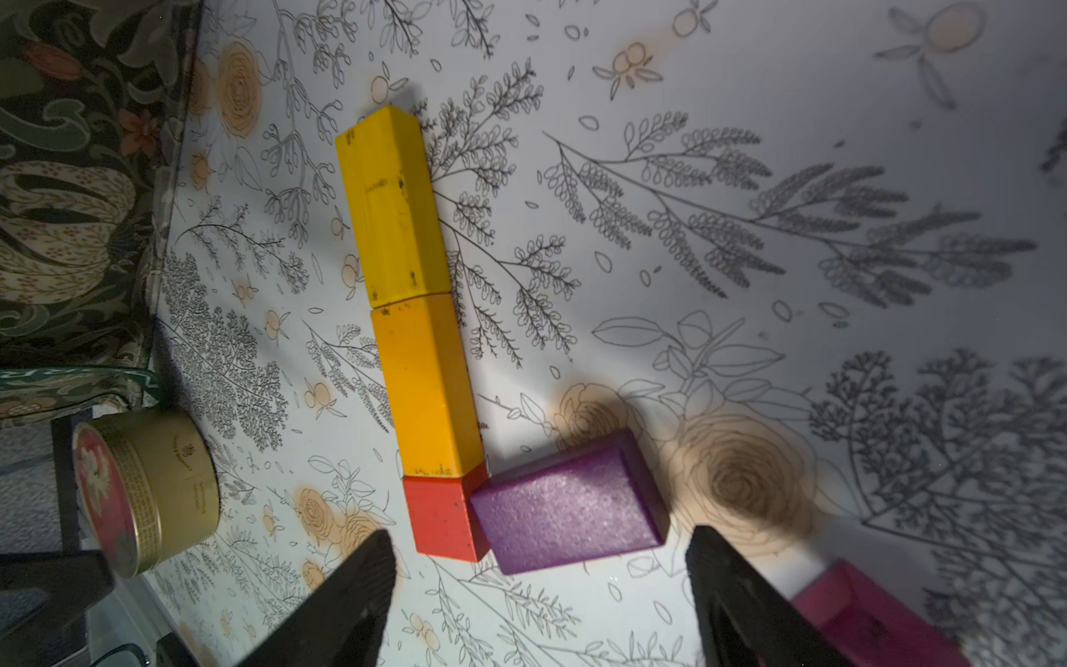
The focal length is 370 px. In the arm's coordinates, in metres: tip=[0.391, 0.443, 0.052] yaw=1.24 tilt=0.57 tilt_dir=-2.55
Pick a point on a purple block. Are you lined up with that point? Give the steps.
Purple block: pixel (571, 507)
Spot straight below the gripper: (570, 508)
Error right in the image ≈ 0.000 m
Error up in the image ≈ 0.000 m
Image right, in the arm's axes = (cos(yaw), sin(yaw)) = (cos(1.24), sin(1.24)) = (0.325, 0.946)
Image up, in the arm's axes = (-sin(yaw), cos(yaw)) = (-0.946, 0.325)
Move = error right × image right + error up × image up = 0.000 × (0.325, 0.946) + 0.000 × (-0.946, 0.325) = (0.000, 0.000) m
Target = tip + move = (0.391, 0.443) + (0.000, 0.000) = (0.391, 0.443) m
Length of the move = √(0.000² + 0.000²) = 0.000 m
Lined up (within 0.02 m)? 0.000 < 0.02, so yes
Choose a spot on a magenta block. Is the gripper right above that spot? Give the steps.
Magenta block: pixel (866, 617)
Spot straight below the gripper: (570, 508)
Error right in the image ≈ 0.070 m
Error up in the image ≈ -0.006 m
Image right, in the arm's axes = (cos(yaw), sin(yaw)) = (cos(1.24), sin(1.24)) = (0.325, 0.946)
Image up, in the arm's axes = (-sin(yaw), cos(yaw)) = (-0.946, 0.325)
Move = error right × image right + error up × image up = 0.070 × (0.325, 0.946) + (-0.006) × (-0.946, 0.325) = (0.028, 0.064) m
Target = tip + move = (0.391, 0.443) + (0.028, 0.064) = (0.419, 0.507) m
Length of the move = √(0.028² + 0.064²) = 0.070 m
Lined up (within 0.02 m)? 0.070 ≥ 0.02, so no
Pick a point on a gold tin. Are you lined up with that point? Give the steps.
Gold tin: pixel (145, 491)
Spot straight below the gripper: (570, 508)
Error right in the image ≈ -0.263 m
Error up in the image ≈ -0.053 m, after correcting for the viewing angle (in raw pixels, the point is above the landing spot)
Image right, in the arm's axes = (cos(yaw), sin(yaw)) = (cos(1.24), sin(1.24)) = (0.325, 0.946)
Image up, in the arm's axes = (-sin(yaw), cos(yaw)) = (-0.946, 0.325)
Move = error right × image right + error up × image up = -0.263 × (0.325, 0.946) + (-0.053) × (-0.946, 0.325) = (-0.035, -0.266) m
Target = tip + move = (0.391, 0.443) + (-0.035, -0.266) = (0.356, 0.177) m
Length of the move = √((-0.035)² + (-0.266)²) = 0.268 m
Lined up (within 0.02 m)? 0.268 ≥ 0.02, so no
